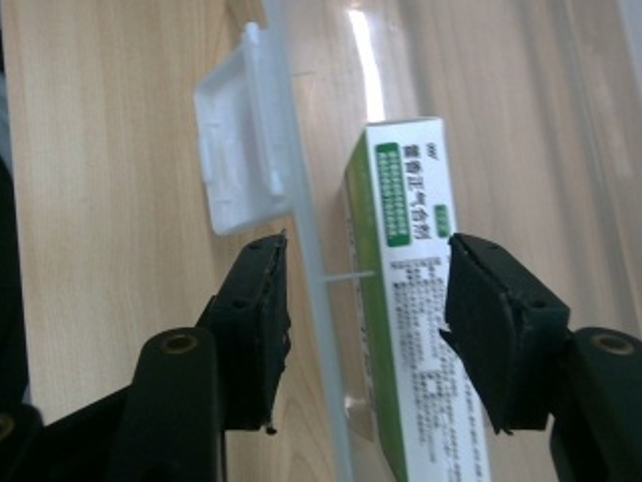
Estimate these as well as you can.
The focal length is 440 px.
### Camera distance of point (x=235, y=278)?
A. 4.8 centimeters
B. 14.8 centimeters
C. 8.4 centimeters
C.

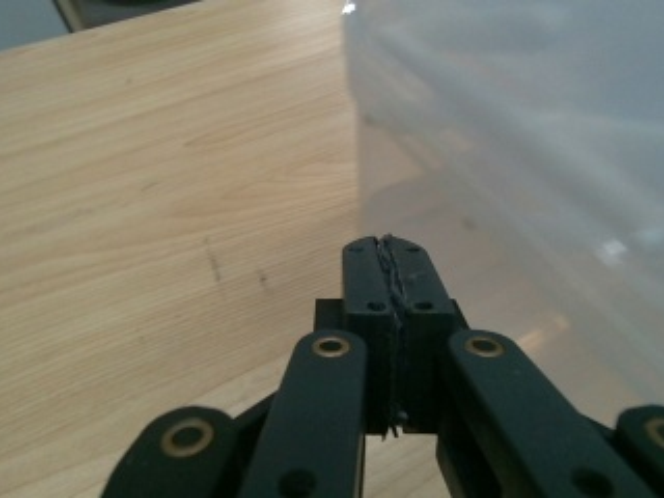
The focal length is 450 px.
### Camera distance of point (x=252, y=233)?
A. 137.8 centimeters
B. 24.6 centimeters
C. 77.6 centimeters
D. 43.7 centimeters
B.

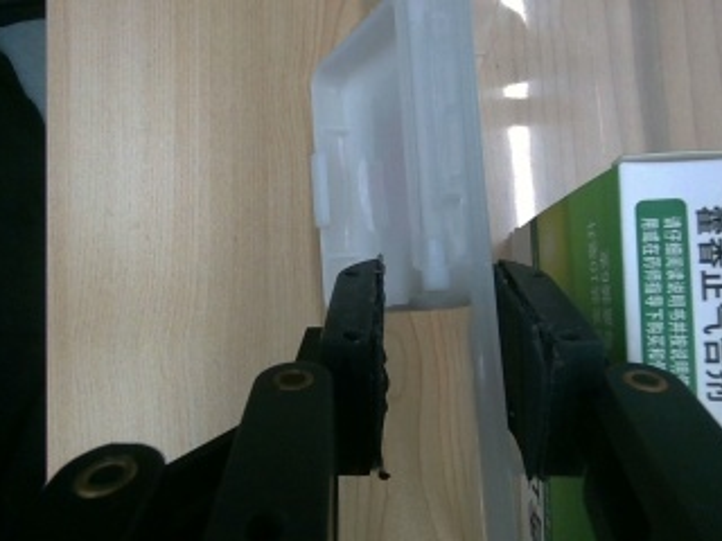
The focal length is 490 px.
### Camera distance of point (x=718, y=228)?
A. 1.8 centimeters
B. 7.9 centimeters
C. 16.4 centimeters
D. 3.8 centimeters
B.

